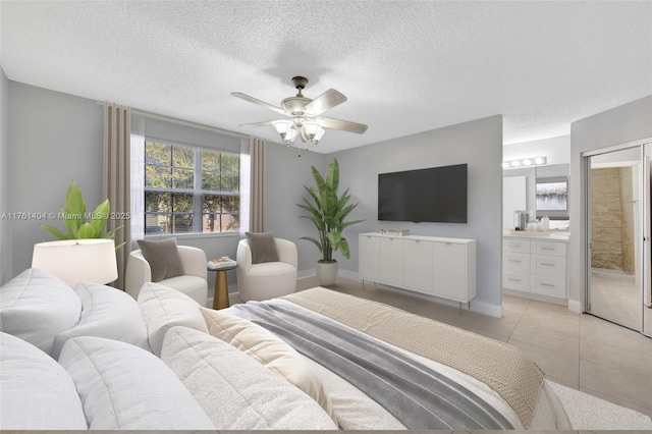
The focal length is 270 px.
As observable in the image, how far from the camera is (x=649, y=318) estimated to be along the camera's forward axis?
2648 millimetres

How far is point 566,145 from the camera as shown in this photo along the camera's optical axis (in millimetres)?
3879

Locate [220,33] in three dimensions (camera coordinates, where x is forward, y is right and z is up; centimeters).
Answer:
(174, -67, 117)

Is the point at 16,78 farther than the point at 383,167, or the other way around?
the point at 383,167

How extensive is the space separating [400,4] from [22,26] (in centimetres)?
232

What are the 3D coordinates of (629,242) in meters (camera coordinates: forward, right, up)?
(2.93, 3.25, -0.28)

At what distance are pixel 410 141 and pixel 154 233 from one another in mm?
3734

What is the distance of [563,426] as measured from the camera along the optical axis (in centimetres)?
114

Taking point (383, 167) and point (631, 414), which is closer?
point (631, 414)

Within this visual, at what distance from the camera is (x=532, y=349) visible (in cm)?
235

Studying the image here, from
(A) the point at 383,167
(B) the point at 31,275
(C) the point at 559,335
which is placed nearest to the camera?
(B) the point at 31,275

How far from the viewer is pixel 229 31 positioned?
5.63ft

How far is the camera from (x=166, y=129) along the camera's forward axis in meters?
3.43

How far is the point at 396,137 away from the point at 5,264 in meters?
4.60

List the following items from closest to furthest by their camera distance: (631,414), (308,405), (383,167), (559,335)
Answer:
(308,405), (631,414), (559,335), (383,167)

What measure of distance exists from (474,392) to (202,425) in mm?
927

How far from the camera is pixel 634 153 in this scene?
2832 mm

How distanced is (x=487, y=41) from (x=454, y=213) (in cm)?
220

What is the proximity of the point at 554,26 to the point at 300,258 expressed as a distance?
4.21 m

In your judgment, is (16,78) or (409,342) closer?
(409,342)

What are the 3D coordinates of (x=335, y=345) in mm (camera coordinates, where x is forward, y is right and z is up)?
(1232, 44, -583)

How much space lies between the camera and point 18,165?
2.54 m

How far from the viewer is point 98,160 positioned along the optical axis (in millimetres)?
2971
